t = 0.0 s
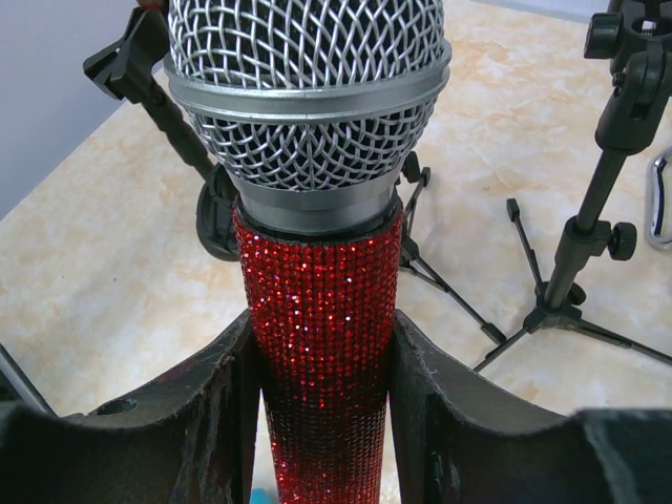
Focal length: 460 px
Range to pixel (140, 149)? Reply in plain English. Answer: Its depth is about 0.630 meters.
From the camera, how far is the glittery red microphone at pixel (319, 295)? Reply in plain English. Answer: It's roughly 0.096 meters from the lens.
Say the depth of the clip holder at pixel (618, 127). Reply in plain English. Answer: I'd say 0.179 meters.
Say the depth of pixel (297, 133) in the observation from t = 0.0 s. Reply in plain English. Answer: It's about 0.074 meters away.
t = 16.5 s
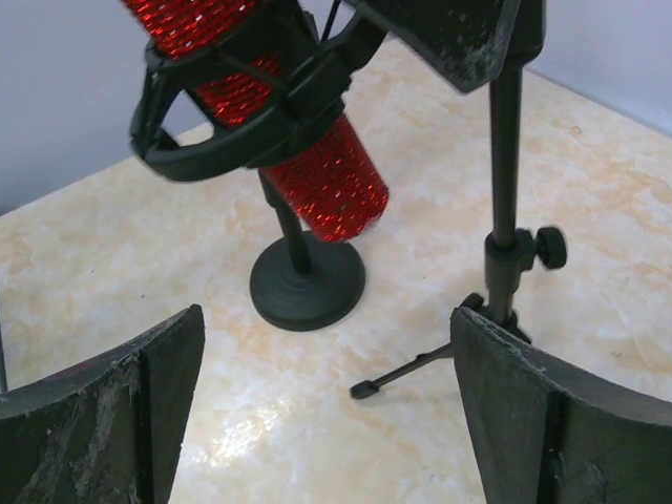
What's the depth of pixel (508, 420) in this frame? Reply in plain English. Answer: Roughly 0.101 meters.
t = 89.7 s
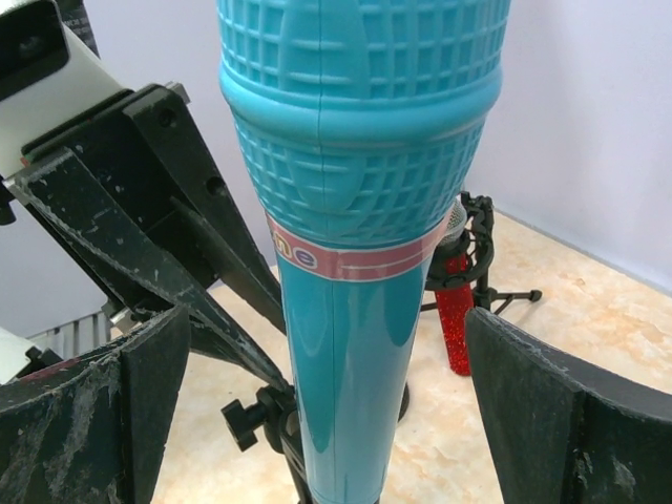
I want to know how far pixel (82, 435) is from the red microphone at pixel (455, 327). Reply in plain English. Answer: About 0.459 meters apart.
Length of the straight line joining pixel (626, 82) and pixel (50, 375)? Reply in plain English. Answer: Looks like 0.716 meters.
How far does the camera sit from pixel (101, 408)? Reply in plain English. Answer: Looks like 0.092 meters.
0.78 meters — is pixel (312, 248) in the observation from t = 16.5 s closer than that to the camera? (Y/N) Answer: Y
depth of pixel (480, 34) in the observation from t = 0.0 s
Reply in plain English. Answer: 0.573 meters from the camera.
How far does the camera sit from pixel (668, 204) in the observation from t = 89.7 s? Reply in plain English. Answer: Somewhere near 0.601 meters.
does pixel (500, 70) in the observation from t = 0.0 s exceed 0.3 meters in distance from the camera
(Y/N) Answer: Y
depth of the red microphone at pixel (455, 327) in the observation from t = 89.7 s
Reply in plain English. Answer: About 0.504 meters.
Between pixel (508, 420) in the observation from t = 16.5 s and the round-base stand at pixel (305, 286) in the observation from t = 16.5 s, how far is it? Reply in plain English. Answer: Approximately 0.320 meters.
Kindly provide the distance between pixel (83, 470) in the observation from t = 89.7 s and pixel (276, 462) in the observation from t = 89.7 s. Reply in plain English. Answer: approx 0.436 meters
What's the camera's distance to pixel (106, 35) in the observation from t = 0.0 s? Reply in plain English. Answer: 0.684 meters, roughly.
